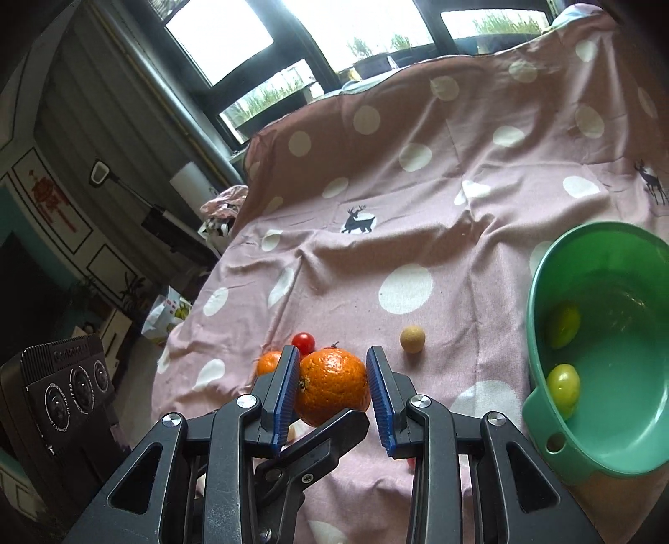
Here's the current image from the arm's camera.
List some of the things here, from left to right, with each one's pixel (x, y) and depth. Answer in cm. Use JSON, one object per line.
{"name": "white paper roll", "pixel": [191, 183], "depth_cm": 102.4}
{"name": "pink plastic bag", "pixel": [227, 205], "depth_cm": 77.2}
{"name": "potted green plant", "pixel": [268, 103], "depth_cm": 110.4}
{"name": "red cherry tomato", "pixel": [305, 342], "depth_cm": 30.0}
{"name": "small tan ball", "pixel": [412, 337], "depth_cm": 23.5}

